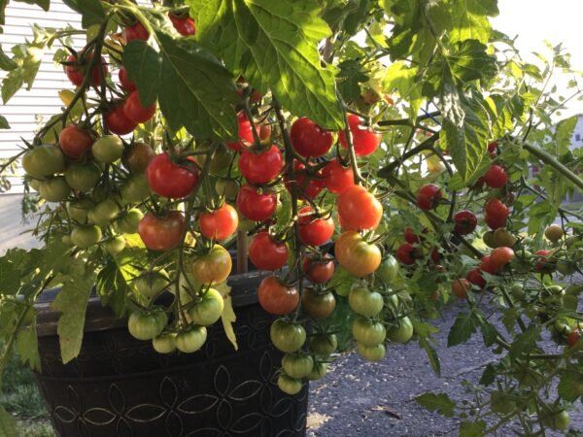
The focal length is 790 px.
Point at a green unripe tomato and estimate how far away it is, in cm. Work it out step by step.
Pixel: (207, 309)
Edge pixels: (194, 322), (221, 294)
Size in pixels = sqrt((221 - 194)^2 + (322 - 294)^2) = 39 px
Actual size: about 2.4 cm
Distance = focal length * actual size / size in pixels = 790 * 2.4 / 39 = 48.6 cm
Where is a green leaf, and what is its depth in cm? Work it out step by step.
Pixel: (195, 90)
Edge pixels: (158, 31), (222, 138)
Size in pixels = sqrt((222 - 158)^2 + (138 - 31)^2) = 125 px
Actual size: about 6.5 cm
Distance = focal length * actual size / size in pixels = 790 * 6.5 / 125 = 41.1 cm
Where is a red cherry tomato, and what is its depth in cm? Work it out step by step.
Pixel: (170, 177)
Edge pixels: (146, 168), (195, 185)
Size in pixels = sqrt((195 - 146)^2 + (185 - 168)^2) = 52 px
Actual size: about 3.2 cm
Distance = focal length * actual size / size in pixels = 790 * 3.2 / 52 = 48.6 cm
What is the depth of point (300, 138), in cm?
50.8
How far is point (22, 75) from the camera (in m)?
0.559
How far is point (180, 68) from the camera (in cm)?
40.8
